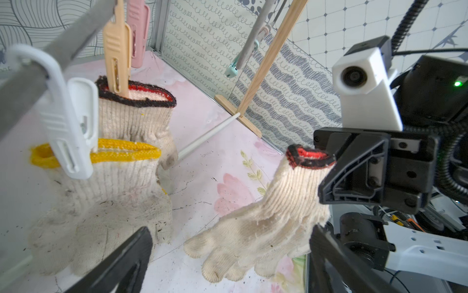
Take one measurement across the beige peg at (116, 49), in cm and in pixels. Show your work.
True size ≈ 2.0 cm
Opposite edges: (104, 50), (132, 48)
Apparent size = √((132 − 104)² + (50 − 48)²) = 28 px
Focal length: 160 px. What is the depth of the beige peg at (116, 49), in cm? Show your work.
Depth = focal length × true size / apparent size = 160 × 2.0 / 28 = 11.4 cm
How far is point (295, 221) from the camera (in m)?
0.141
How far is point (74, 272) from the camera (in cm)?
21.1
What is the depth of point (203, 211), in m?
0.337
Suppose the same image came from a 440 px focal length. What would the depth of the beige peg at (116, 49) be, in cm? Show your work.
Depth = focal length × true size / apparent size = 440 × 2.0 / 28 = 31.4 cm
